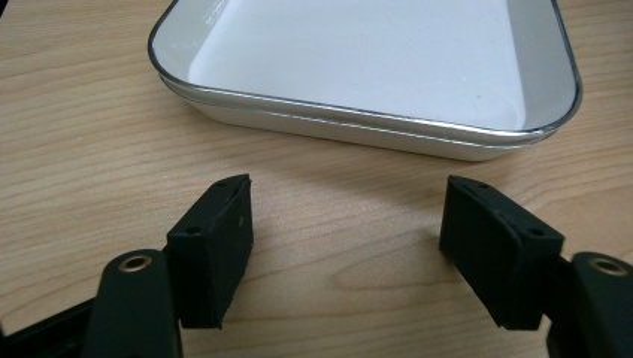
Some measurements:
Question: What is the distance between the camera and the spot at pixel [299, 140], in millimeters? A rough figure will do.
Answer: Roughly 134 mm

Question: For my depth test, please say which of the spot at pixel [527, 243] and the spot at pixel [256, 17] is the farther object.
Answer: The spot at pixel [256, 17]

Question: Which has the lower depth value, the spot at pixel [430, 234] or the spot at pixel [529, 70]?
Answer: The spot at pixel [430, 234]

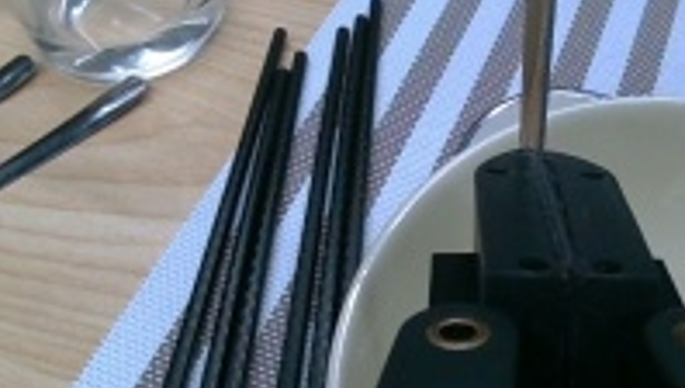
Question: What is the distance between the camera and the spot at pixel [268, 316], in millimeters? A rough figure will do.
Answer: Roughly 207 mm

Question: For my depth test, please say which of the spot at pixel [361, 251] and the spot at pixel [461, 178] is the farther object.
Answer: The spot at pixel [361, 251]

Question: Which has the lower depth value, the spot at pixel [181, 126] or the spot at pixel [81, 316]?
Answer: The spot at pixel [81, 316]

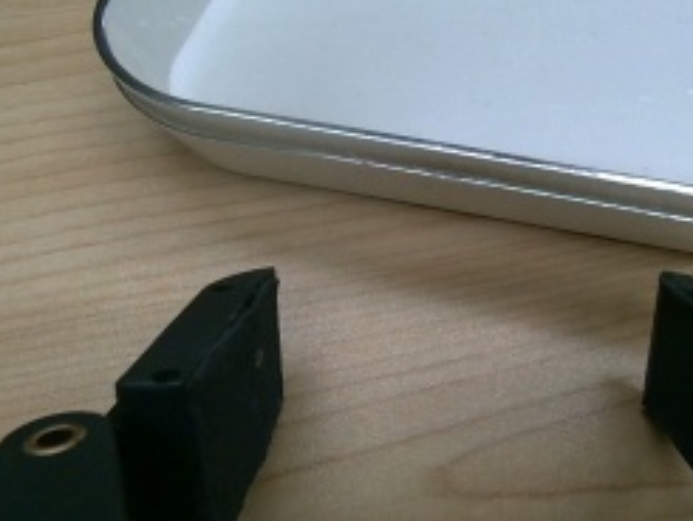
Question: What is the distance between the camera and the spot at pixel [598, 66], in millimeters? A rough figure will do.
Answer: Roughly 145 mm

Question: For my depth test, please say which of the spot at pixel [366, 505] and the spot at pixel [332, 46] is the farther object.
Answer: The spot at pixel [332, 46]

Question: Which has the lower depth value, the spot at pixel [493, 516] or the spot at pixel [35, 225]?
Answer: The spot at pixel [493, 516]

